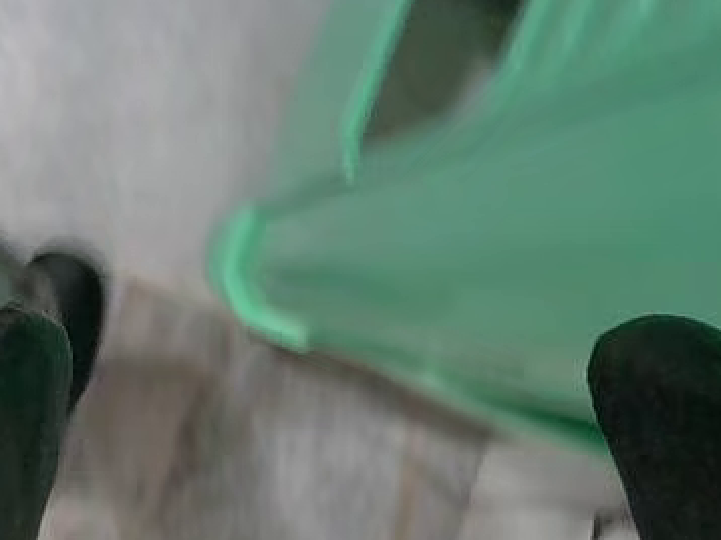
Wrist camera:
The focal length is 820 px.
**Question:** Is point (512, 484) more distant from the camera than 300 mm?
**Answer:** yes

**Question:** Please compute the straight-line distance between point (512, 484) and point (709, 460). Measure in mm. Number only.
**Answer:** 623

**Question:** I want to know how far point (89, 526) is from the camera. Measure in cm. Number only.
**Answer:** 60

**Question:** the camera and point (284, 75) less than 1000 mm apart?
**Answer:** yes

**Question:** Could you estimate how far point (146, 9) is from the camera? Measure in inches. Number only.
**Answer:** 23

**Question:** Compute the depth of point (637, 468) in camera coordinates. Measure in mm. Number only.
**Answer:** 97

